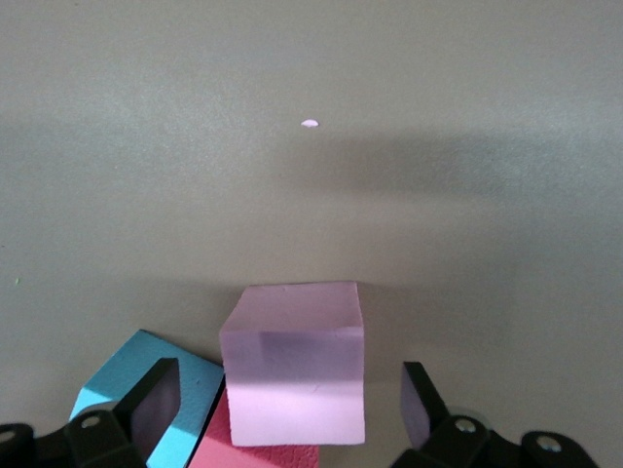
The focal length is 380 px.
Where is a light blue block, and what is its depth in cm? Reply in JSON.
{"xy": [128, 365], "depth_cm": 19.8}
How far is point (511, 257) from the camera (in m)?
0.21
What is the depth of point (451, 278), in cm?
21.9
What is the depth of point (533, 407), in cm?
23.7
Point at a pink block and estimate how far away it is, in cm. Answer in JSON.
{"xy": [290, 336], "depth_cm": 16.3}
